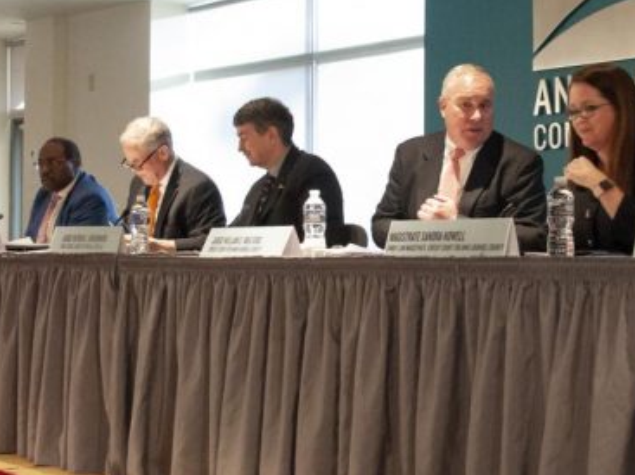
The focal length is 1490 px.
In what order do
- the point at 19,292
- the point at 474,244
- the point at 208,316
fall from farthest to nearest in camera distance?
the point at 19,292 > the point at 208,316 > the point at 474,244

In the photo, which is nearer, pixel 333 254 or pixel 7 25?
pixel 333 254

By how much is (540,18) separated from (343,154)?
2.13m

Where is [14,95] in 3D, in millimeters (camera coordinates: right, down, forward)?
(-2121, -1000, 10589)

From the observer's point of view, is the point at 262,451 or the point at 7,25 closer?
the point at 262,451

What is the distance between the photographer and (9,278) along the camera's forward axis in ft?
14.6

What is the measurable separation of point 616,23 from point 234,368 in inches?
120

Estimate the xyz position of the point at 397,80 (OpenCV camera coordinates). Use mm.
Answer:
(414, -819, 7728)

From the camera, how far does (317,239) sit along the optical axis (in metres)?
3.53

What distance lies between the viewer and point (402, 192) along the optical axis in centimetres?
405

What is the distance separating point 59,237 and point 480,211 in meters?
1.26

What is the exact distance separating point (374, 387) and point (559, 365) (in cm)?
51

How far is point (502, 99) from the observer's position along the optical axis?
645cm

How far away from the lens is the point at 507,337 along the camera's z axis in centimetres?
269

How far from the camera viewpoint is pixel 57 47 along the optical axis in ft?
30.8

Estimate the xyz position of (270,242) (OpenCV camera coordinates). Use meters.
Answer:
(-0.10, 0.01, 3.39)

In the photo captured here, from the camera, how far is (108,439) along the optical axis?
394 cm

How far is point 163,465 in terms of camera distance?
147 inches

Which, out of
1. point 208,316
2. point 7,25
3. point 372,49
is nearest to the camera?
point 208,316

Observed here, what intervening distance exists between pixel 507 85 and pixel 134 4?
3.22 meters

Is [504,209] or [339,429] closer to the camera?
[339,429]

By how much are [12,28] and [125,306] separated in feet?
21.3

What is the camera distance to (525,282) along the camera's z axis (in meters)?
2.69
